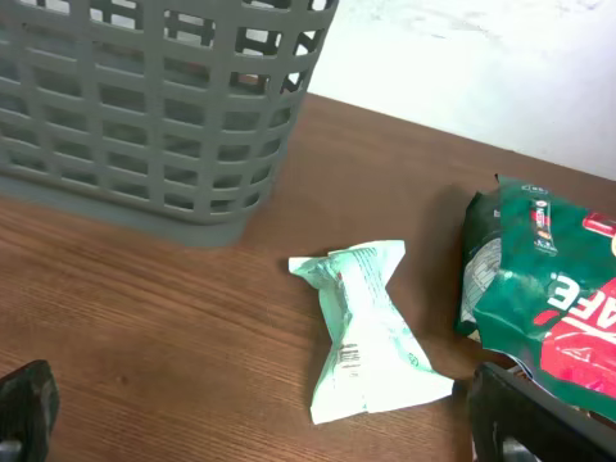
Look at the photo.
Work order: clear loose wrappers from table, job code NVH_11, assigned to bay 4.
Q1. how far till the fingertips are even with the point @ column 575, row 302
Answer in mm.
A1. Still 152 millimeters.

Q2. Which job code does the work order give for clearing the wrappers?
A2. Job code NVH_11

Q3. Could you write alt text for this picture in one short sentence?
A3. A crumpled pale wrapper lies on a brown surface near a grey basket and a shiny green packet.

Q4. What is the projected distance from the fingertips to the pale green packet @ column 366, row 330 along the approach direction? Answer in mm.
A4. I'd say 126 millimeters.

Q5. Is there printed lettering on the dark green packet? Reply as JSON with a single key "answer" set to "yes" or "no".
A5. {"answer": "yes"}

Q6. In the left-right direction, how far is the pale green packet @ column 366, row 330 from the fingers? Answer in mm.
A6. About 60 millimeters right.

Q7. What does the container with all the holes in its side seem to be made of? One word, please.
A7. Plastic

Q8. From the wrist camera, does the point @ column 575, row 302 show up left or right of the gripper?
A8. Right.

